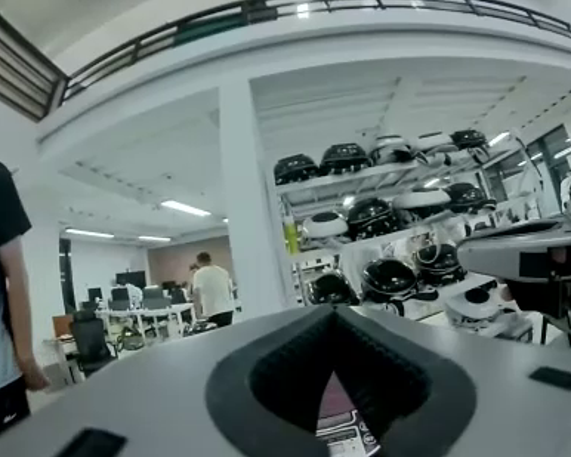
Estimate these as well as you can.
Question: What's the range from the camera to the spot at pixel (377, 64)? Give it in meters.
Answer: Estimated at 1.256 m.

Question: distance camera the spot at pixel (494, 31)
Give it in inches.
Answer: Looks like 37.5 in.

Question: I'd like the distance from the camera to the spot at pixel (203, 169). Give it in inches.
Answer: The depth is 122.7 in.

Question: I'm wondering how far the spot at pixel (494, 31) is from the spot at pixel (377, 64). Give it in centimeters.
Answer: approx 129.8 cm

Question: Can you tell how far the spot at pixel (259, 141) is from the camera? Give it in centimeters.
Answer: About 142.0 cm.

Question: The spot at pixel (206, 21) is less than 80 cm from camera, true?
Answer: No.

